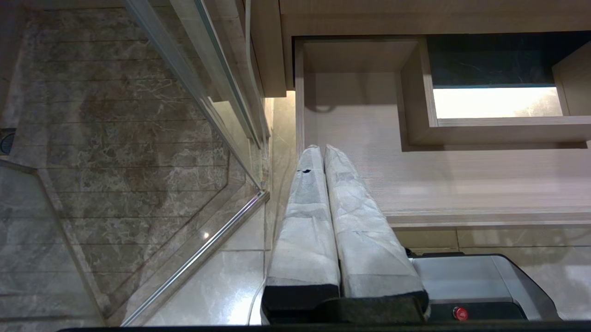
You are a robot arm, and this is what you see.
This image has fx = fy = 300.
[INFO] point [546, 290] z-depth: 87.2 cm
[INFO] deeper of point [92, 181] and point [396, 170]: point [92, 181]
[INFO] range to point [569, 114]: 72.0 cm
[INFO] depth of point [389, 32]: 57.9 cm
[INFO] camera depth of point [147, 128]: 97.0 cm
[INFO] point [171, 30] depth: 29.0 cm
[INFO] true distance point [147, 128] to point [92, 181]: 22.9 cm
